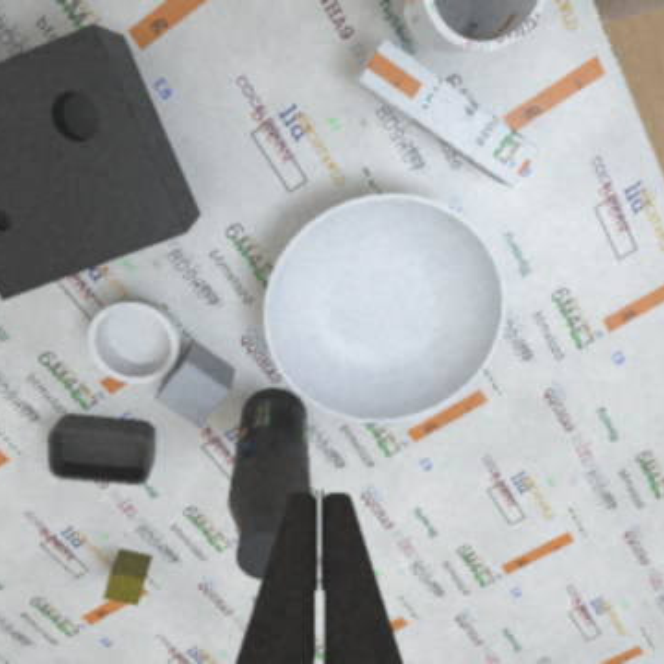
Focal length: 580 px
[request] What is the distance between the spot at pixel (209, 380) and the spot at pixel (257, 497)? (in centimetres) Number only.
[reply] 8.6
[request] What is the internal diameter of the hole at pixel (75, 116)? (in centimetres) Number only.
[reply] 2.3
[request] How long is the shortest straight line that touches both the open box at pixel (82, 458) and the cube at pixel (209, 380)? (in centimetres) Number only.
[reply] 3.6
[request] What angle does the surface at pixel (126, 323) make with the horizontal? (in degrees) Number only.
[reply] 0
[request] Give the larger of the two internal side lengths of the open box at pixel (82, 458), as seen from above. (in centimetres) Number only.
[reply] 6.0
